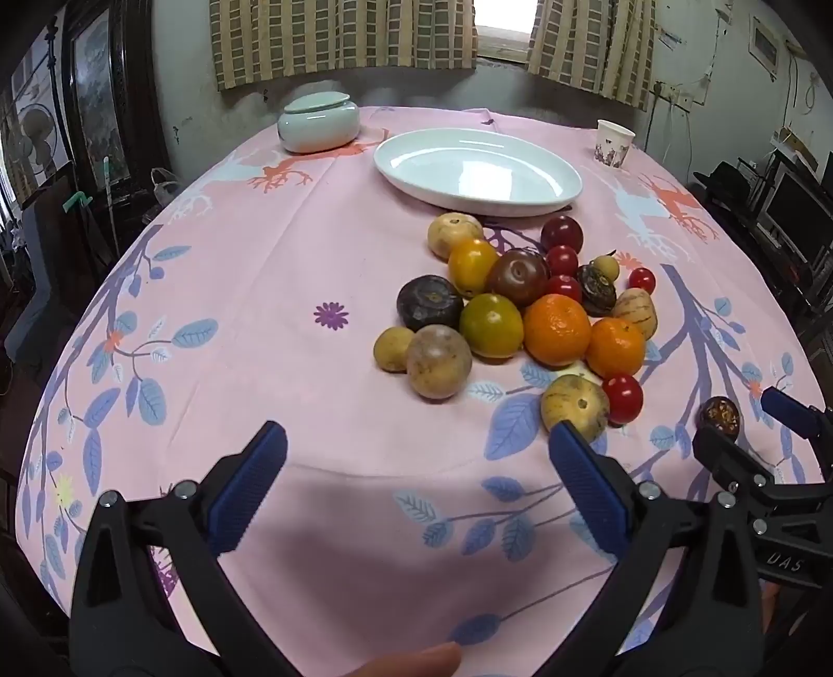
| the white oval dish at pixel column 478, row 172 or the yellow-brown round fruit at pixel column 391, row 344 in front | the yellow-brown round fruit |
| grip width for the round brown fruit at pixel column 438, row 351 | 1.4 inches |
| the yellow-brown round fruit at pixel column 391, row 344 → the white oval dish at pixel column 478, row 172 length | 11.5 inches |
